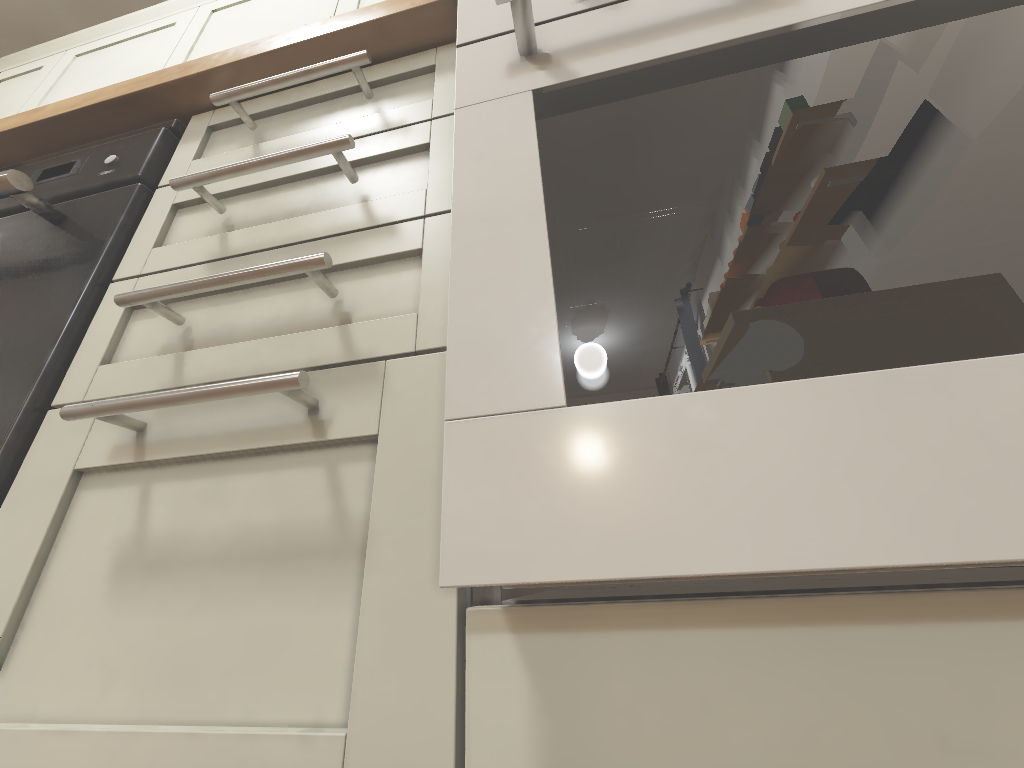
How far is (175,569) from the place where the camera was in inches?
11.12

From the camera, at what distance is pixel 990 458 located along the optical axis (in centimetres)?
17.1

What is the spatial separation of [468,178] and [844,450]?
0.965 feet

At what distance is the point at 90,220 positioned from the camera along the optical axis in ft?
1.535

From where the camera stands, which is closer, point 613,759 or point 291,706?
point 613,759

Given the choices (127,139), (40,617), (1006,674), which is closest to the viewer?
(1006,674)

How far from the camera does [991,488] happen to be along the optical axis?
167 mm

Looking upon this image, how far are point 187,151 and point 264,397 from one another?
41.9 centimetres

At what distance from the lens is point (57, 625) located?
0.929ft

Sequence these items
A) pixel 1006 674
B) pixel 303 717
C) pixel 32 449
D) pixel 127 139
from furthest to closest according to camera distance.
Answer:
pixel 127 139
pixel 32 449
pixel 303 717
pixel 1006 674

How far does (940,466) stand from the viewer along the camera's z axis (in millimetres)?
173

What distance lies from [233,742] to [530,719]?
166 millimetres

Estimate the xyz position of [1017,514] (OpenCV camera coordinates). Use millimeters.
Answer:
(200, 52, 161)

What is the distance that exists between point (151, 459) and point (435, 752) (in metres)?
0.296

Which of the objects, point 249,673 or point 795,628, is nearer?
point 795,628

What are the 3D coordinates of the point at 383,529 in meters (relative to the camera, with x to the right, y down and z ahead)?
(-0.080, 0.091, 0.255)

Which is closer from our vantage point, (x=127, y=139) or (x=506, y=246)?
(x=506, y=246)

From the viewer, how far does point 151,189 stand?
1.632ft

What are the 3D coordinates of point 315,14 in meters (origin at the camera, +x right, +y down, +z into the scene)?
(-0.591, -1.111, 1.228)

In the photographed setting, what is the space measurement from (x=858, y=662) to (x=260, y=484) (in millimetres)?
361

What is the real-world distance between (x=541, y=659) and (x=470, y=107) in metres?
0.412

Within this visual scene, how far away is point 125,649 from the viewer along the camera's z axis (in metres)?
0.266

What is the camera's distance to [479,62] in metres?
0.382
